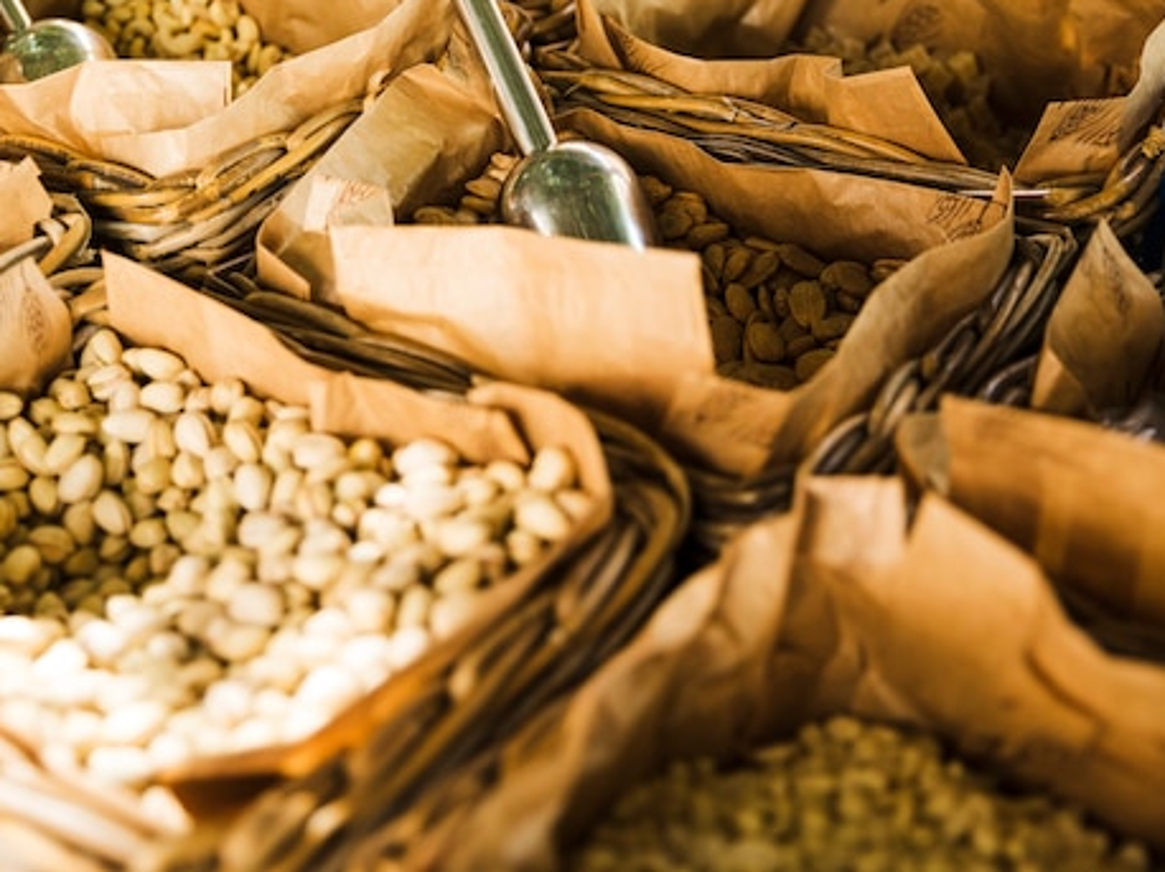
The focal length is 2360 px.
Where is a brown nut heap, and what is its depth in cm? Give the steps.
Position in the image: (736, 278)
Endpoints: (471, 181), (848, 324)
Size in the image = √((848 − 471)² + (324 − 181)²) = 403 px
True size ≈ 18.1 cm
Depth = focal length × true size ÷ size in the image = 2360 × 18.1 ÷ 403 = 106.0 cm
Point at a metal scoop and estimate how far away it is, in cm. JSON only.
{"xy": [548, 161], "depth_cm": 108.4}
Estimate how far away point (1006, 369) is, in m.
0.970
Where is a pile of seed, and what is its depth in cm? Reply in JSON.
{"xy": [166, 552], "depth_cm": 95.6}
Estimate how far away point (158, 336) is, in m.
1.038
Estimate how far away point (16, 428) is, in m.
0.997
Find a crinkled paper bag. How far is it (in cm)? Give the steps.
Position in the image: (660, 293)
Endpoints: (314, 288), (995, 278)
Size in the image = √((995 − 314)² + (288 − 278)²) = 681 px
True size ≈ 28.0 cm
Depth = focal length × true size ÷ size in the image = 2360 × 28.0 ÷ 681 = 97.0 cm
